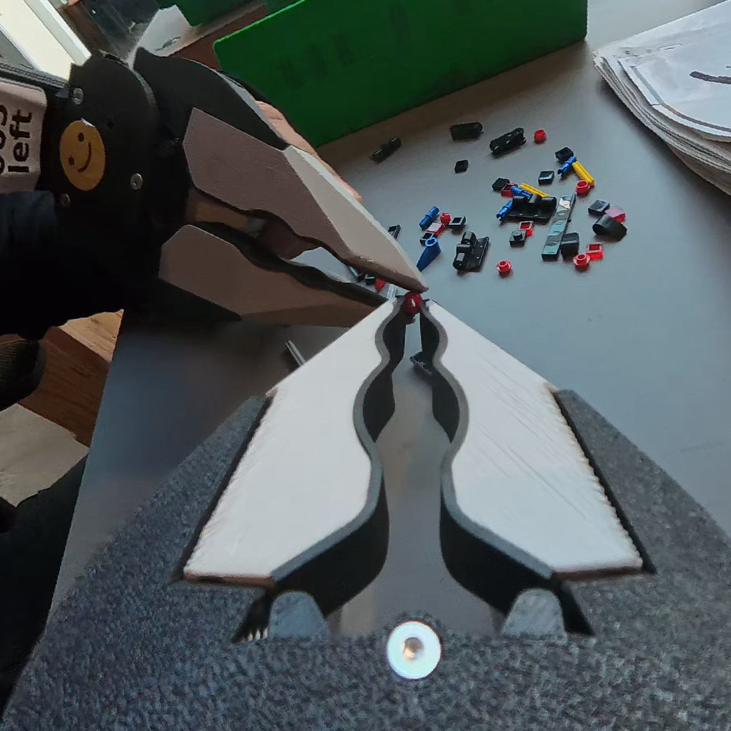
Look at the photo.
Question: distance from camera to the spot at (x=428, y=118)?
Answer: Estimated at 37.1 cm.

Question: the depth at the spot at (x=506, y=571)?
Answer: That's 6.6 cm.

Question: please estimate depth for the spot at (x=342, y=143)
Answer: The camera is 40.6 cm from the spot at (x=342, y=143).

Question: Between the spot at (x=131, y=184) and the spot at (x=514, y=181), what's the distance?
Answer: They're about 20.8 cm apart.

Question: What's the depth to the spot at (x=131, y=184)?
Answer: 18.2 cm.

